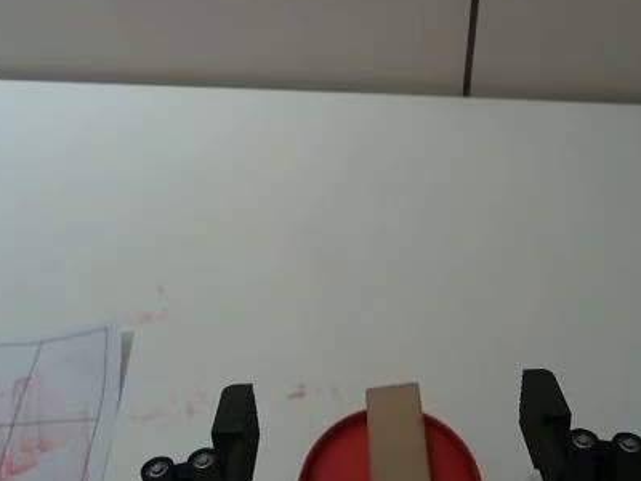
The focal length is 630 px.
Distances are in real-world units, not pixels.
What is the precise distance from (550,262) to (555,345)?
0.146 feet

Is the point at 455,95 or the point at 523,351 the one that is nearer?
the point at 523,351

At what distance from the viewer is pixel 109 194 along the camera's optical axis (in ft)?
1.116

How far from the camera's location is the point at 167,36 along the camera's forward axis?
15.62 inches

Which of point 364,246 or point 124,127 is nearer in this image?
point 364,246

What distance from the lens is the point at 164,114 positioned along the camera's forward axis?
382mm

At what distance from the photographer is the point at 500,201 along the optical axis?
0.317 meters

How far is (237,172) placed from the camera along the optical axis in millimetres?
344

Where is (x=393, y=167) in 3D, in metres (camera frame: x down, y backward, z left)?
(-0.039, -0.338, -0.040)

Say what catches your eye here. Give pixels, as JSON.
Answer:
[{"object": "stamp", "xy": [396, 449]}]

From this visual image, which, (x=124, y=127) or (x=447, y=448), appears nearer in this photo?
(x=447, y=448)

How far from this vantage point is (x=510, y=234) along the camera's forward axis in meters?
0.304

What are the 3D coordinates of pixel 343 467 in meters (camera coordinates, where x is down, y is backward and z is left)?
(0.085, -0.236, -0.009)

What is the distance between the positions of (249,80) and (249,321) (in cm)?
18.4

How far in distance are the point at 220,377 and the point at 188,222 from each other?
0.089 meters

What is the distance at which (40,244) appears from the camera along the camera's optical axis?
12.66 inches

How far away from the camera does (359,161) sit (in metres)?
0.342

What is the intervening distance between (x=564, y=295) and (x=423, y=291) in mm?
65
